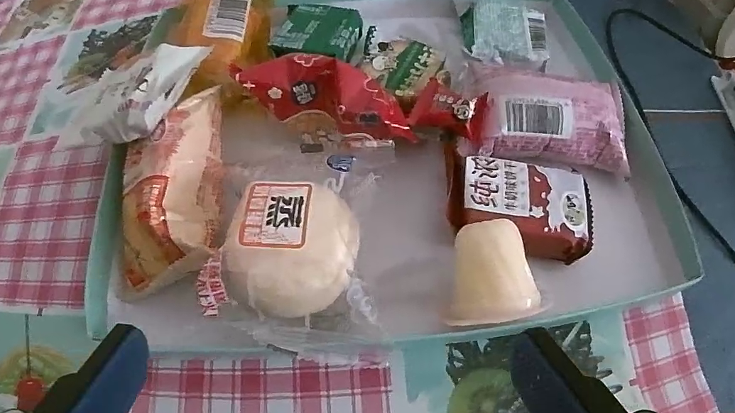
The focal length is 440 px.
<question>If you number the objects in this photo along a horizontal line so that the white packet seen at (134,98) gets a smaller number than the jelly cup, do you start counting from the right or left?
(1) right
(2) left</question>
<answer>2</answer>
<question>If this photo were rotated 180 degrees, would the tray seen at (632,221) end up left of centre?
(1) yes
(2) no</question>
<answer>1</answer>
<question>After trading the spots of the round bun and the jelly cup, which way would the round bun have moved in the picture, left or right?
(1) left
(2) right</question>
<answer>2</answer>
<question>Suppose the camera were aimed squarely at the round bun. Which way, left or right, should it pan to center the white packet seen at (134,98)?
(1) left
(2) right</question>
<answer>1</answer>
